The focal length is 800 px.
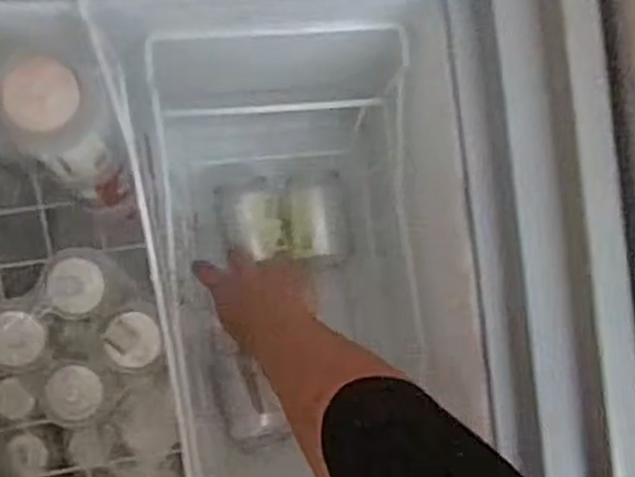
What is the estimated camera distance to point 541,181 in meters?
0.47

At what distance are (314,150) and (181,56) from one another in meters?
0.19

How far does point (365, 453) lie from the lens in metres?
0.38

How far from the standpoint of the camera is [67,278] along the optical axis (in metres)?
0.68

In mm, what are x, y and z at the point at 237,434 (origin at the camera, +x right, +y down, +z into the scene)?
(-76, 188, 746)

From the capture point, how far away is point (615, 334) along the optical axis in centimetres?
44.1

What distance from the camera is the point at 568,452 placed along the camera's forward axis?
451 mm

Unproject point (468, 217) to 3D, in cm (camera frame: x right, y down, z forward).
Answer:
(9.6, -1.2, 51.1)

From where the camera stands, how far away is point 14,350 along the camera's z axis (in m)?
0.67

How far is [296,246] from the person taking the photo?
0.80 metres

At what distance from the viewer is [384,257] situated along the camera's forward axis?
0.73 m

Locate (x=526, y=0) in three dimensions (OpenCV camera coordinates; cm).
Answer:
(12.1, -13.5, 47.6)

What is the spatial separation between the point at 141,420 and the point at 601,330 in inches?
18.95

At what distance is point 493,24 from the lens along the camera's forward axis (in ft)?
1.60
